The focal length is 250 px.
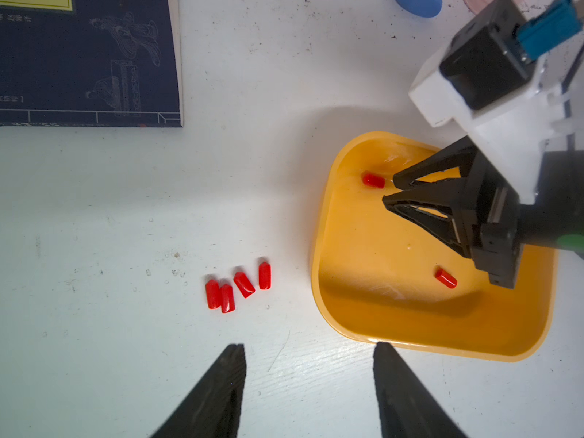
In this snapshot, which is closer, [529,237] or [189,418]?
[189,418]

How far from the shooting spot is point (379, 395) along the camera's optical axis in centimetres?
8.8

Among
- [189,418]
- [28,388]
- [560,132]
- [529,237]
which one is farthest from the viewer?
[28,388]

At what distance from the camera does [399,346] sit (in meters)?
0.207

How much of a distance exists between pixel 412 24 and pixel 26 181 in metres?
0.423

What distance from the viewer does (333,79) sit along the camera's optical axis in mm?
268

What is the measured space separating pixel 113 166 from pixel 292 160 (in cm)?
16.4

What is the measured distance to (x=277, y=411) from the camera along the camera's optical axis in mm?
244

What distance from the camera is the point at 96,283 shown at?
0.752 ft

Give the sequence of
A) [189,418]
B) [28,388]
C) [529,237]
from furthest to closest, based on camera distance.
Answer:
[28,388], [529,237], [189,418]

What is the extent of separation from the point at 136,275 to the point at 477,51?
0.929ft

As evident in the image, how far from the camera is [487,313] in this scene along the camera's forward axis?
25.7 cm

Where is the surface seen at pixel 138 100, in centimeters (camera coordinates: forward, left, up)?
(23.1, 13.7, 10.0)

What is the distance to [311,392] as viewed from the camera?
24.9 centimetres

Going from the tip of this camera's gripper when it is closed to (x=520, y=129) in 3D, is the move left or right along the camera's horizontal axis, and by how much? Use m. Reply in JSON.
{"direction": "right", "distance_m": 0.108}

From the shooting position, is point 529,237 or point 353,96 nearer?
point 529,237

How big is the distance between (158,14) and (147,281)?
0.222m

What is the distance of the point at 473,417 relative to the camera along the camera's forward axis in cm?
27.2

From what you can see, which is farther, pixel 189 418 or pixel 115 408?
pixel 115 408

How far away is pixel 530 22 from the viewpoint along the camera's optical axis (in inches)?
3.74

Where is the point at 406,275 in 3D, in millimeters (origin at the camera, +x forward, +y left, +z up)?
(267, -129, -59)

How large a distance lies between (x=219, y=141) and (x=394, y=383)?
236 millimetres

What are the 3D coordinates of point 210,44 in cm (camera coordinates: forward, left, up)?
(25.2, 8.1, 16.4)

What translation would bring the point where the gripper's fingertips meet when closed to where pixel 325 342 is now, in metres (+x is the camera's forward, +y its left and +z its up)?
(0.158, -0.027, -0.070)

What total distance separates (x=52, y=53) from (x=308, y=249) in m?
0.272

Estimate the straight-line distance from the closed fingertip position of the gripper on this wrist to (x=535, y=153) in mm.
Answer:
152

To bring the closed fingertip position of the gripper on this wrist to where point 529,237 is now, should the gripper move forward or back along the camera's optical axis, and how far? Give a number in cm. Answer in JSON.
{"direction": "forward", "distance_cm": 4.4}
